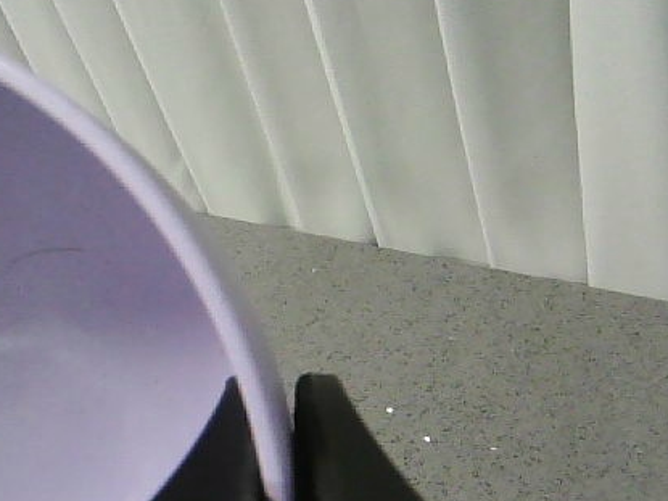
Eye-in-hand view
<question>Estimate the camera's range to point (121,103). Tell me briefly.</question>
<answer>Looks like 96.4 centimetres.</answer>
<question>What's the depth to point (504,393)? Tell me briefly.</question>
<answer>Roughly 65.0 centimetres.</answer>
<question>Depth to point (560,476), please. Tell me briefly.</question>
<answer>That's 57.6 centimetres.</answer>
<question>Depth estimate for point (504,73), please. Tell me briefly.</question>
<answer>64.0 centimetres from the camera.</answer>
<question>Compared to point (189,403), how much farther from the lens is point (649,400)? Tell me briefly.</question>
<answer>by 45.6 centimetres</answer>
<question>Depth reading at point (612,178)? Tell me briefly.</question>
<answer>Roughly 64.0 centimetres.</answer>
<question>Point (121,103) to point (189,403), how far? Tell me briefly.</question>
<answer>Around 86.9 centimetres, point to point.</answer>
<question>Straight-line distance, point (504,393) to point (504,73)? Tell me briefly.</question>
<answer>They're about 25.7 centimetres apart.</answer>
